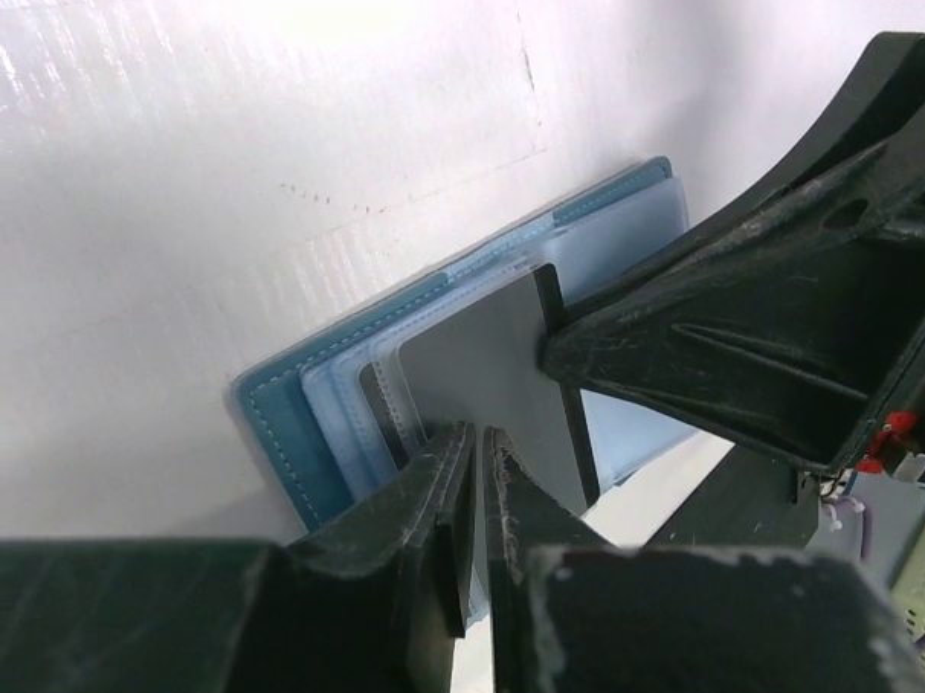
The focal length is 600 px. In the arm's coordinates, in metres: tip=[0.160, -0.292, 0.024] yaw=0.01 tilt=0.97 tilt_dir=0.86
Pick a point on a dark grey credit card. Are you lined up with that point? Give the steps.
Dark grey credit card: at (489, 362)
Where the gripper would land if lowered straight down: (436, 417)
Gap right in the picture ≈ 0.012 m
Gap up in the picture ≈ 0.015 m
Picture right, in the arm's axes = (cos(yaw), sin(yaw)) = (cos(0.01), sin(0.01)) = (1.000, 0.010)
Picture up, in the arm's axes = (-sin(yaw), cos(yaw)) = (-0.010, 1.000)
Move = gap right * picture right + gap up * picture up = 0.012 * (1.000, 0.010) + 0.015 * (-0.010, 1.000) = (0.012, 0.015) m
Goal = tip + move = (0.160, -0.292) + (0.012, 0.015) = (0.172, -0.277) m
Distance to move = sqrt(0.012^2 + 0.015^2) = 0.019 m
Lined up (within 0.02 m)? 0.019 < 0.02, so yes
